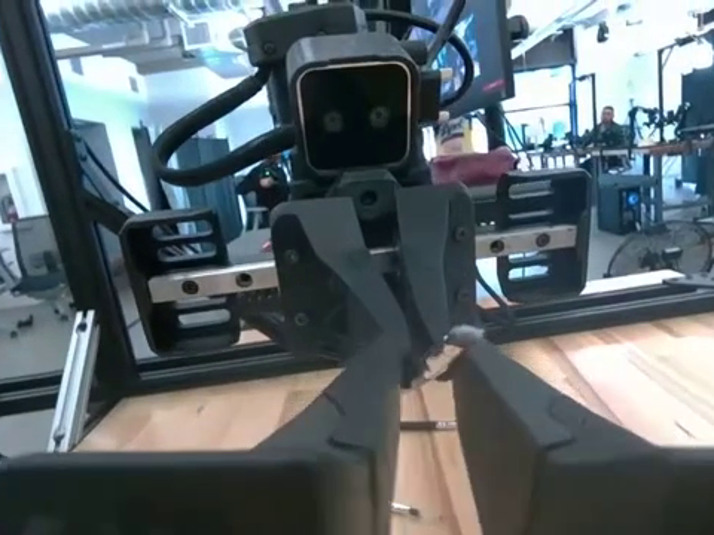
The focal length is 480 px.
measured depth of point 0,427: 54.6 centimetres.
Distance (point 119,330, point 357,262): 47.6 centimetres.
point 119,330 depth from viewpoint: 54.5 centimetres.
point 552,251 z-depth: 20.8 centimetres.
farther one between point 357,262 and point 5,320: Point 5,320.
